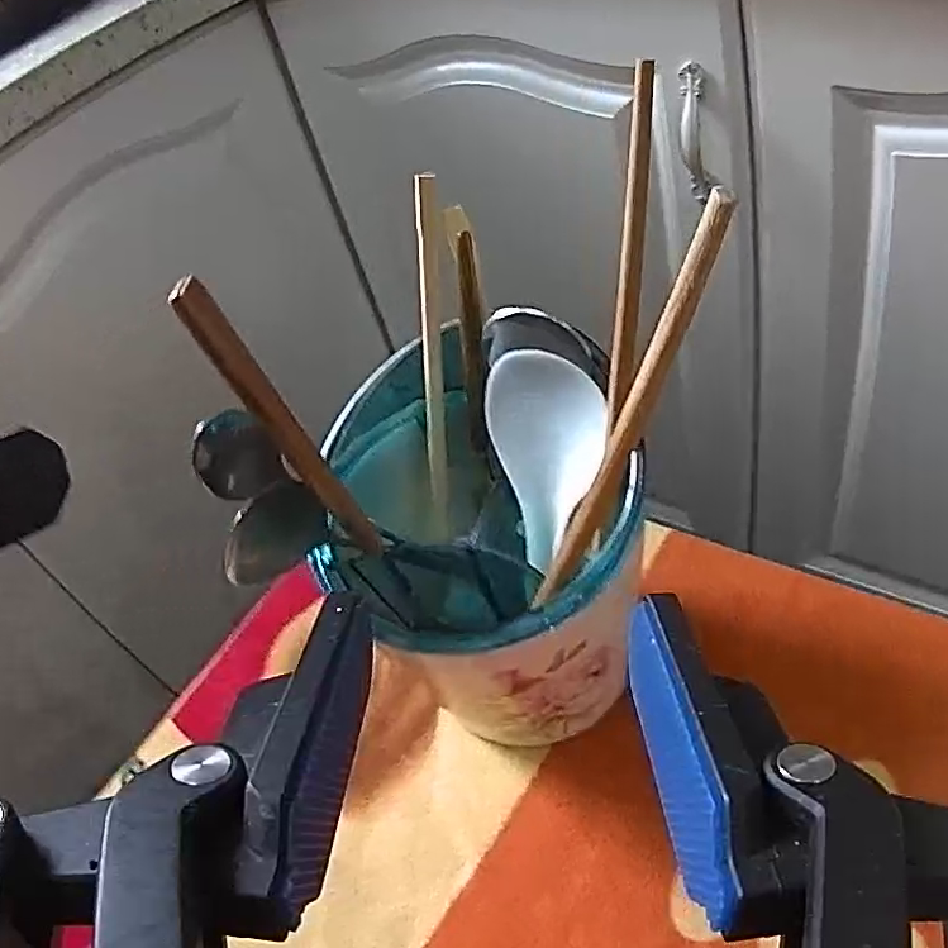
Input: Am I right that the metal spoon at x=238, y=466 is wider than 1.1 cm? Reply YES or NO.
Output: YES
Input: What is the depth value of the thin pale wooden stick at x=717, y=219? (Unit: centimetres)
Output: 14.1 cm
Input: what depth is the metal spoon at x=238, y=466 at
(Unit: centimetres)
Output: 22.1 cm
